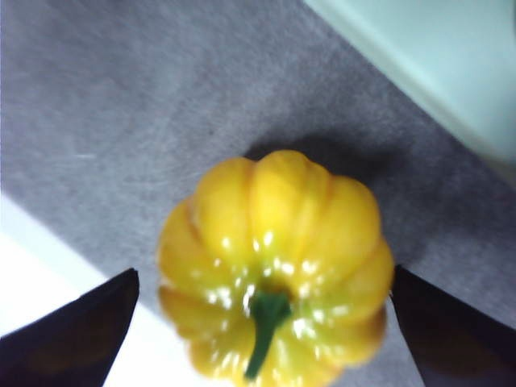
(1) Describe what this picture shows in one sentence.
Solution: A shiny yellow-orange toy-like pumpkin with a green stem sits on a grey surface between two dark gripper fingers, with a pale green object at the upper right.
(2) how far from the yellow-orange ribbed pumpkin seen at x=274, y=258 are the gripper tips right now
Solution: 2.2 centimeters
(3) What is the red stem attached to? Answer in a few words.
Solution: The stem is green, on the pumpkin.
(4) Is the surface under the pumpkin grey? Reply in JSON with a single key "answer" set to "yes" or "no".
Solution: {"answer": "yes"}
